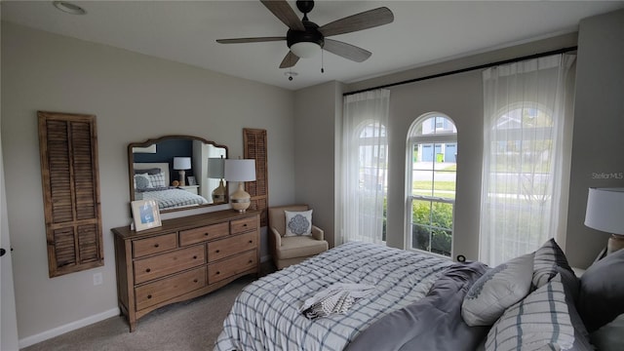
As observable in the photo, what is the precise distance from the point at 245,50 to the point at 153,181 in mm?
1714

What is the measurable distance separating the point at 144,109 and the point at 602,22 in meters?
4.12

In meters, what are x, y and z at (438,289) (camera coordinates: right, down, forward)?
(0.81, 0.73, 1.75)

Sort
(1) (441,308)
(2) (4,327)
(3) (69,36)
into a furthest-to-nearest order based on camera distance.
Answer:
1. (3) (69,36)
2. (2) (4,327)
3. (1) (441,308)

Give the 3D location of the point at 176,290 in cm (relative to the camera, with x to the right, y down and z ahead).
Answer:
(-135, 115, 273)

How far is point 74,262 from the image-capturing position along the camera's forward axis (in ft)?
8.09

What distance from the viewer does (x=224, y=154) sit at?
358cm

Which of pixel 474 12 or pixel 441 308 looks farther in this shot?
pixel 474 12

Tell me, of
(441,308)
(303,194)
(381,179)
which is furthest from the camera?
(303,194)

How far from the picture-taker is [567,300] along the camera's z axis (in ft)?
3.84

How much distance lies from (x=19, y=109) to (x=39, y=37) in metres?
0.63

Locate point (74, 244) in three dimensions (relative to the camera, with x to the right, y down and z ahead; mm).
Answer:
(-2138, 619, 2455)

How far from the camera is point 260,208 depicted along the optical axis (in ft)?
13.2

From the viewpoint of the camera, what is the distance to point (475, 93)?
2.93 metres

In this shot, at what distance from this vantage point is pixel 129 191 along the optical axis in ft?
9.13

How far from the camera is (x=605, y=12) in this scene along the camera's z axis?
2.08 meters

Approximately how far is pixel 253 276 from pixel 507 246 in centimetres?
292

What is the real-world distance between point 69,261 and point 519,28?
445 cm

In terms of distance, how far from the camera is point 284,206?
4195 millimetres

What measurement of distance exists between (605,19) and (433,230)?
7.99 ft

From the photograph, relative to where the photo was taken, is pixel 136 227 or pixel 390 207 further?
pixel 390 207

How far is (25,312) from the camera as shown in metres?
2.28

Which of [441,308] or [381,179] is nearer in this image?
[441,308]
